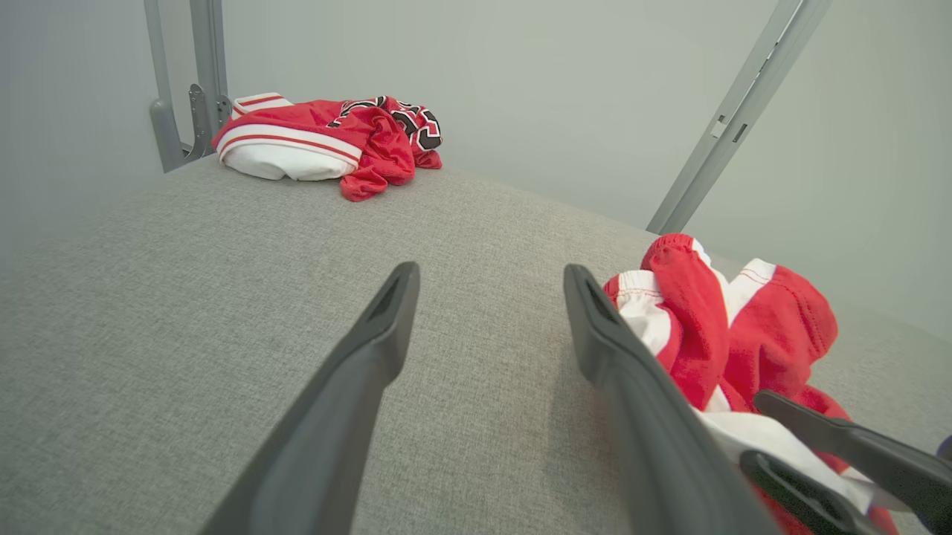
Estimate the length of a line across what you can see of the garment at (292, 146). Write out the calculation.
Real size ≈ 21.9 cm
Endpoints: (213, 144), (434, 150)
Size in the image = √((434 − 213)² + (150 − 144)²) = 221 px
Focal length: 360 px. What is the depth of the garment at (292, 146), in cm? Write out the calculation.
Distance = focal length × real size / size in the image = 360 × 21.9 / 221 = 35.7 cm
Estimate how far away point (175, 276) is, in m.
0.220
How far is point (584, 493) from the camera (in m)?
0.178
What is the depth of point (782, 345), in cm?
17.6
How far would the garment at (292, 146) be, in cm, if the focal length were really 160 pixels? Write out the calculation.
Distance = focal length × real size / size in the image = 160 × 21.9 / 221 = 15.9 cm
